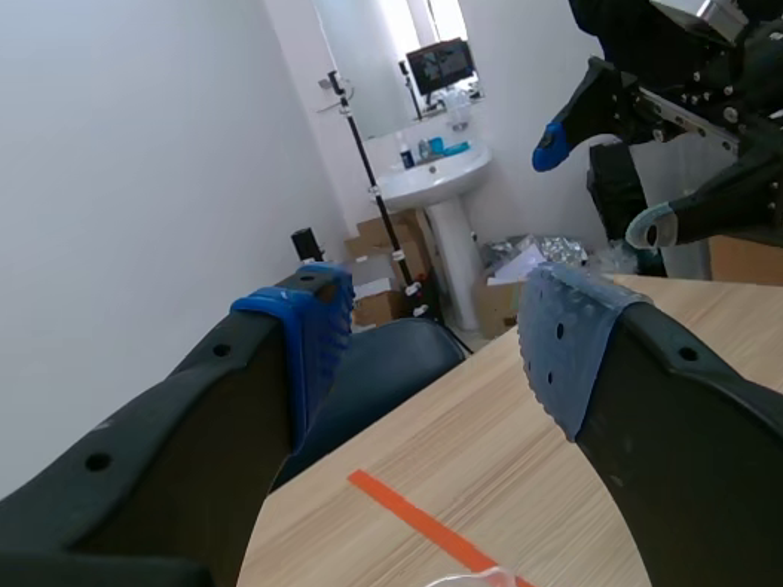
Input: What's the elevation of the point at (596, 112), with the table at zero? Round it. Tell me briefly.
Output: Its height is 32cm.
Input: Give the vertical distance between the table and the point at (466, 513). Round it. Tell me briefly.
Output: Its height is 0cm.
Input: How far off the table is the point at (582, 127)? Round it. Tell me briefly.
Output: It's 31cm up.
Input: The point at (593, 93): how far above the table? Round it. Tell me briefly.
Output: Its height is 34cm.
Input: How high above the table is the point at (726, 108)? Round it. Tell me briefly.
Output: It's 31cm up.
